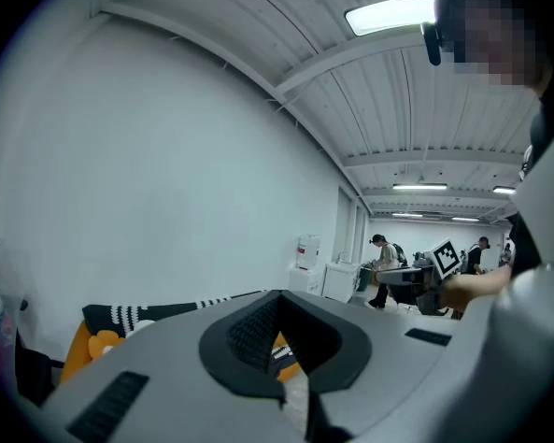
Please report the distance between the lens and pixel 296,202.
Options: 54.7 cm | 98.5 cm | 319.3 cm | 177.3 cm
177.3 cm

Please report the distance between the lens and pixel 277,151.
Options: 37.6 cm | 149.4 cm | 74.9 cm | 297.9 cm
149.4 cm

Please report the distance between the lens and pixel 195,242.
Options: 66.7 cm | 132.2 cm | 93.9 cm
93.9 cm

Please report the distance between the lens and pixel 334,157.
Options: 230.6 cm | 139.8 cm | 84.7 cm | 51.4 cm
230.6 cm

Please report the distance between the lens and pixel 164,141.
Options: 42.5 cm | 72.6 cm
72.6 cm

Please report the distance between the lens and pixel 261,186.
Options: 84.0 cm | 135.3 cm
135.3 cm

